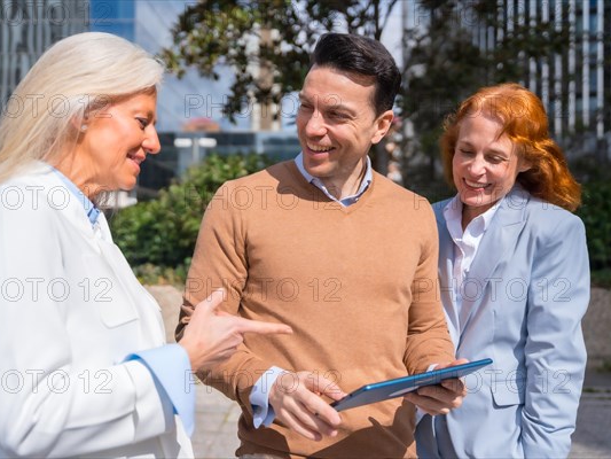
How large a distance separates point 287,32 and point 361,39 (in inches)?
230

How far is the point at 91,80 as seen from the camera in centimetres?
172

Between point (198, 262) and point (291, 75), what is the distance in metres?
5.66

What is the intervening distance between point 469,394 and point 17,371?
1.55 meters

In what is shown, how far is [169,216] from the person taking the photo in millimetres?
8432

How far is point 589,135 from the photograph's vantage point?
13650 mm

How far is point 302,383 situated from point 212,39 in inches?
258

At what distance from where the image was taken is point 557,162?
277cm

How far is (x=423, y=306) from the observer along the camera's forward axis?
2.46 meters

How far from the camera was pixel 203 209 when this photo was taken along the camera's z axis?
26.9ft

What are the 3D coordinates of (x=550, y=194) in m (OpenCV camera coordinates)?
(0.81, -0.12, 2.77)

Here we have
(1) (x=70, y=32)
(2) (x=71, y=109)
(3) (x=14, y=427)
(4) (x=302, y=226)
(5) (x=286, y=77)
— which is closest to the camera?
(3) (x=14, y=427)

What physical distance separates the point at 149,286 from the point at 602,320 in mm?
4210

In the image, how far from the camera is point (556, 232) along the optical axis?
8.61 ft

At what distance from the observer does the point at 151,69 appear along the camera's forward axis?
1.84m

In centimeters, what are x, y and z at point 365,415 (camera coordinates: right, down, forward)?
(16, 50, 225)

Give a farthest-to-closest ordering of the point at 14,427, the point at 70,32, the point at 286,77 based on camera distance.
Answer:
the point at 70,32
the point at 286,77
the point at 14,427

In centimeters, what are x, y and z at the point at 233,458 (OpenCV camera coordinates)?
(-44, 141, 515)

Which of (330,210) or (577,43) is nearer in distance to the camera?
(330,210)

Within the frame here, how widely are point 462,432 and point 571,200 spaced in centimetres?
84

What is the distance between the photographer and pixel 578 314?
2.56m

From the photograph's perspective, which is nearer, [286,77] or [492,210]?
[492,210]

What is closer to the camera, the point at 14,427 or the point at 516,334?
the point at 14,427
